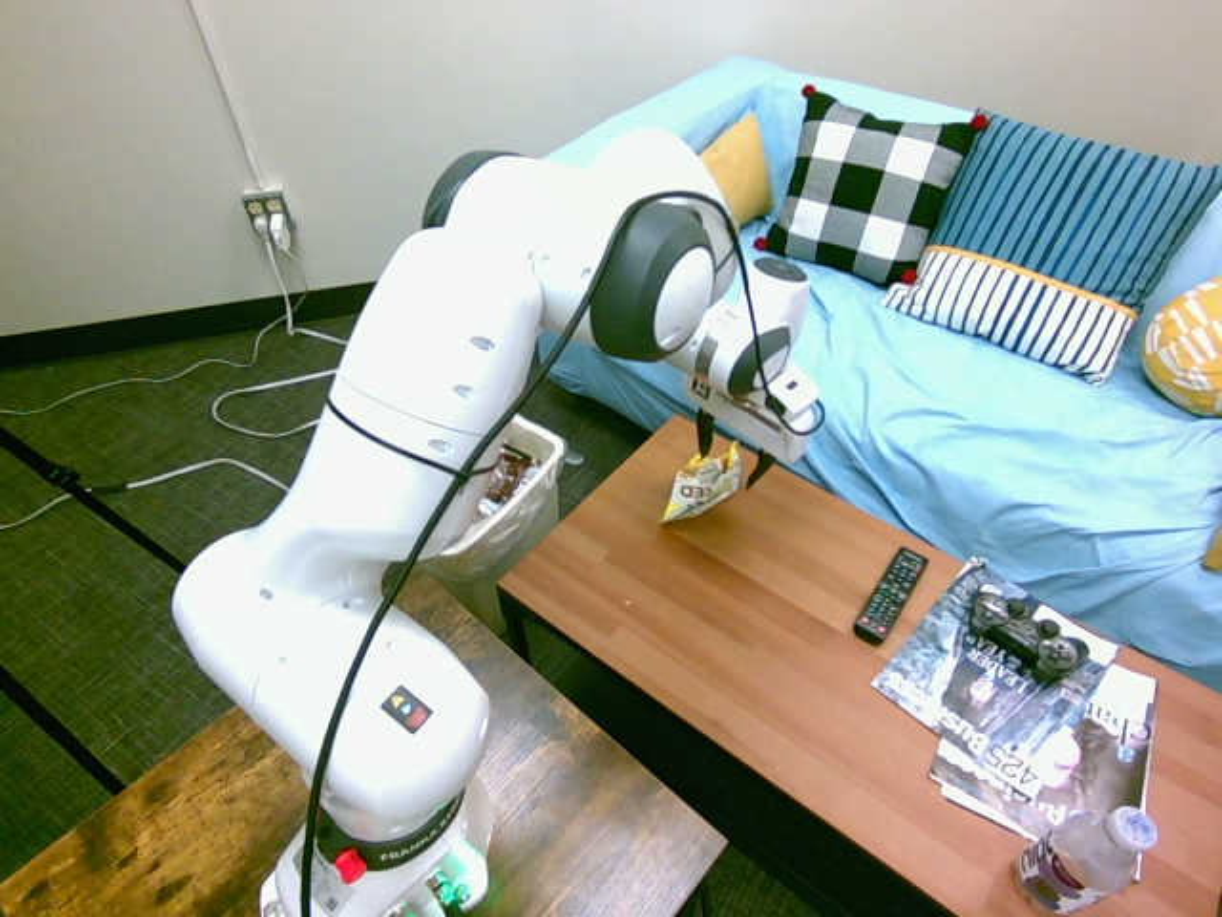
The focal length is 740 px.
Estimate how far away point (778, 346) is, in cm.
83.8
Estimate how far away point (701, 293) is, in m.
0.474
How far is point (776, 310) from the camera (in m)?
0.847
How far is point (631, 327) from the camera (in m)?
0.459
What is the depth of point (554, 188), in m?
0.477
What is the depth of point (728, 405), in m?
1.025
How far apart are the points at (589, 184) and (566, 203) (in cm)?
2.3
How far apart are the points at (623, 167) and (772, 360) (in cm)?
36.8
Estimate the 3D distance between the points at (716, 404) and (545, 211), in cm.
60.6
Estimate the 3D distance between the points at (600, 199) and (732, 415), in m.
0.596
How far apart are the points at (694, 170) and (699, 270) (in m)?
0.120
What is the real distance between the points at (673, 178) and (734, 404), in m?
0.513
